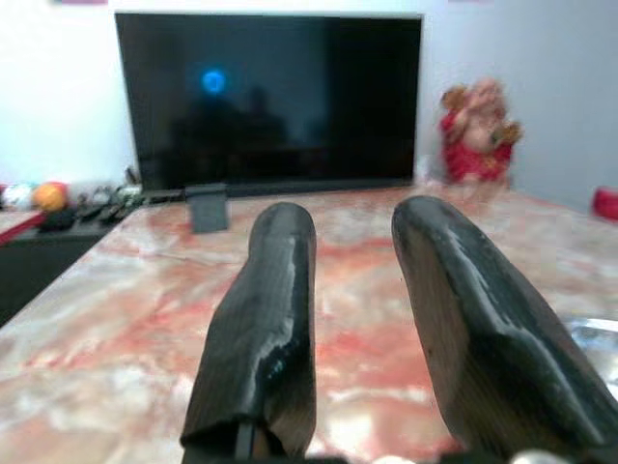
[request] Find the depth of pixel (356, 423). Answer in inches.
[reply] 10.3 in
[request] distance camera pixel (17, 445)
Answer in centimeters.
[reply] 25.7 cm
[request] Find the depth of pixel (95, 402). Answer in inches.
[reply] 11.4 in
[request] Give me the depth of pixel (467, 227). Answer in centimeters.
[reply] 7.9 cm
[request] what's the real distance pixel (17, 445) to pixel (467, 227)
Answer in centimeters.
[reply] 31.8 cm
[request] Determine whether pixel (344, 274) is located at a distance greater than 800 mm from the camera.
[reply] No
